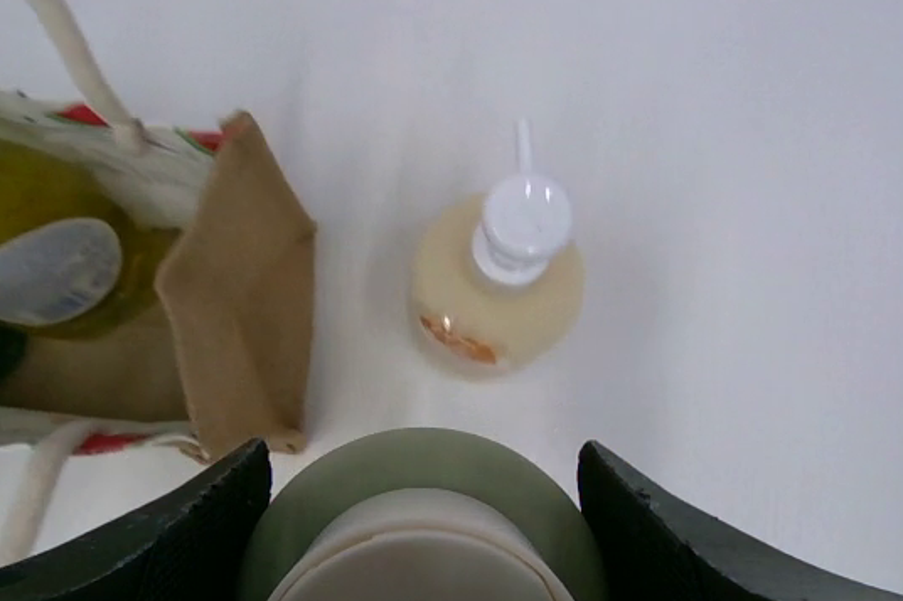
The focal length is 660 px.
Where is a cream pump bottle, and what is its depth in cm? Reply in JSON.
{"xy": [502, 236], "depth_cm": 20.9}
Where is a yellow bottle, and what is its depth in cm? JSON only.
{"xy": [16, 239], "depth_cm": 26.4}
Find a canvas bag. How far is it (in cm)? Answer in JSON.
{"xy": [208, 371], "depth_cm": 24.7}
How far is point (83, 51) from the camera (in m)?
0.21
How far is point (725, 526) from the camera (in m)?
0.09
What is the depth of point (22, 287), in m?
0.29
